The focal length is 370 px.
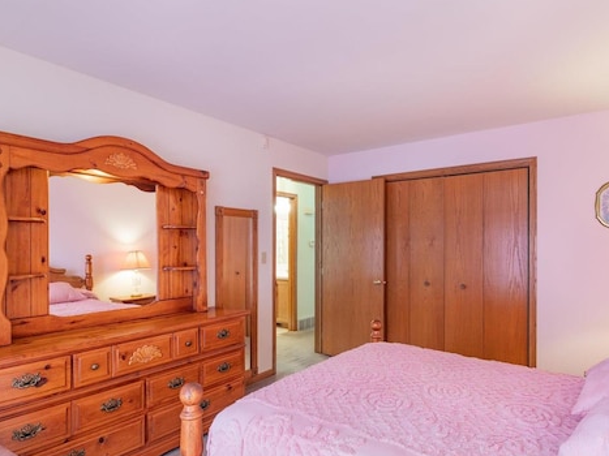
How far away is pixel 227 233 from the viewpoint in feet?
10.9

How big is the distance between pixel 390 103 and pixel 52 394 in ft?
8.93

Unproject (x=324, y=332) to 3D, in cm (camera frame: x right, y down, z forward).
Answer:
(25, 126, 434)

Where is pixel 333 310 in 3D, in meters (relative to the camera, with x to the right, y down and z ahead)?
(0.35, 0.98, 4.26)

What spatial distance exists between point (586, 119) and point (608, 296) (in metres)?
1.44

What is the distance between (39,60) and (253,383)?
115 inches

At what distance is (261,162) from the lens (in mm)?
3689

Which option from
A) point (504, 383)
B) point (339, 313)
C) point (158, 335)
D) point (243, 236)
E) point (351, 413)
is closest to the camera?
point (351, 413)

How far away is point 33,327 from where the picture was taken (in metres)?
2.15

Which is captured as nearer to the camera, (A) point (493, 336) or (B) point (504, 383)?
(B) point (504, 383)

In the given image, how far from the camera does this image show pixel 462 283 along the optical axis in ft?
11.2

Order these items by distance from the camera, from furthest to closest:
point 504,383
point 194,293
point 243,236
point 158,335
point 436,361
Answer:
point 243,236 → point 194,293 → point 158,335 → point 436,361 → point 504,383

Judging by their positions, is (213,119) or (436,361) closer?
(436,361)

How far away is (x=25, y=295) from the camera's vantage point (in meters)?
2.16

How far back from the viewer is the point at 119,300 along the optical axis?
101 inches

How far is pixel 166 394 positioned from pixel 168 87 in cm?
202

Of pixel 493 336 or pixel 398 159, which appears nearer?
pixel 493 336

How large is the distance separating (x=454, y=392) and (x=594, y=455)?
0.64 metres

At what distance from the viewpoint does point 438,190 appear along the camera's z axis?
12.0 feet

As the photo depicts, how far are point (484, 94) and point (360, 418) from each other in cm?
233

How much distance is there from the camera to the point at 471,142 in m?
3.44

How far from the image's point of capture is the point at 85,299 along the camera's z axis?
241 centimetres

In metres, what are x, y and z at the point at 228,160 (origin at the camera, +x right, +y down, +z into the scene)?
(-0.66, -0.59, 3.39)
